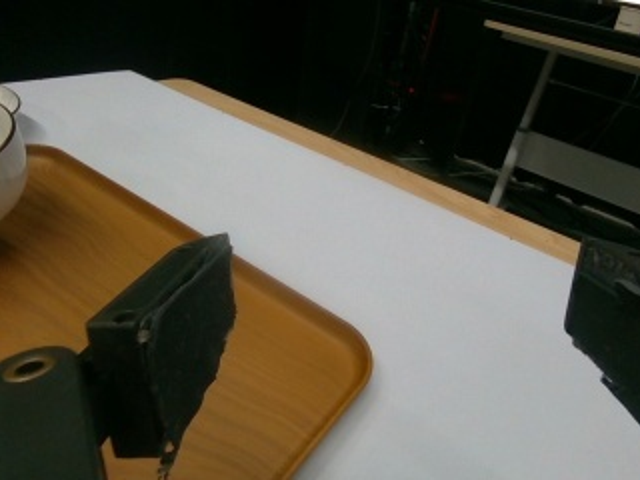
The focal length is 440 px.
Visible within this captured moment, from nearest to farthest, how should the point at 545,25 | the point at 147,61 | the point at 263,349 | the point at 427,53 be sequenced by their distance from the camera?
the point at 263,349 → the point at 545,25 → the point at 147,61 → the point at 427,53

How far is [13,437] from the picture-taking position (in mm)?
52

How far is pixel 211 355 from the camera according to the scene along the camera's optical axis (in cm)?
8.6

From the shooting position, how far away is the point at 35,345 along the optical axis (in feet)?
0.811

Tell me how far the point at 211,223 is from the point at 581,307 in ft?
1.056

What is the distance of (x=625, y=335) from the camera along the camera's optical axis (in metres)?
0.073

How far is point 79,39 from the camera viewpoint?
109.0 cm

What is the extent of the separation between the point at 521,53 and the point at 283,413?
6.654 ft

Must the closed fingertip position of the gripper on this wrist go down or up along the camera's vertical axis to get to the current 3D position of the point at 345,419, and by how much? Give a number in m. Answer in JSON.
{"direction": "down", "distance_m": 0.090}

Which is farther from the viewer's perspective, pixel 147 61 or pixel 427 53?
pixel 427 53

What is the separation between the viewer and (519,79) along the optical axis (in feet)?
6.110

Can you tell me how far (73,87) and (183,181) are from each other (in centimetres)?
29.1

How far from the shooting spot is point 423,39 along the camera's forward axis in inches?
77.68

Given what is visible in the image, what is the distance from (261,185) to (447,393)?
27.1 cm

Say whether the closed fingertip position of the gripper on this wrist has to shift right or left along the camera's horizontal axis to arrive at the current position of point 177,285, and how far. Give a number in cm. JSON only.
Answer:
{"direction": "left", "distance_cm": 4.2}

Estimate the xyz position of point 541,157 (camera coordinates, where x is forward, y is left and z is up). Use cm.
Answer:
(168.6, -89.6, 33.7)

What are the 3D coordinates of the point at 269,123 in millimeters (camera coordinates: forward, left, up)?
(630, 71, 167)

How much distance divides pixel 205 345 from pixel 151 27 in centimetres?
140.1

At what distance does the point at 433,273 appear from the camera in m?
0.355

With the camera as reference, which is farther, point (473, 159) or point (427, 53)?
point (473, 159)

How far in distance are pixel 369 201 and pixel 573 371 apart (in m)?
0.242

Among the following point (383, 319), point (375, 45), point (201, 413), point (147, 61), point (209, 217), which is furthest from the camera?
point (375, 45)

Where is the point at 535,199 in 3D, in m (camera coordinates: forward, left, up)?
(1.973, -1.018, 0.194)

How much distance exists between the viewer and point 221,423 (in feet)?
0.728

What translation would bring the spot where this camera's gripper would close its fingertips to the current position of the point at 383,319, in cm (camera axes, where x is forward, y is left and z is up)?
(19.1, -2.6, -4.9)

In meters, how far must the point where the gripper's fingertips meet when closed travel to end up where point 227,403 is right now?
0.159

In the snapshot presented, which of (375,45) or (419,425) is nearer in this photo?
(419,425)
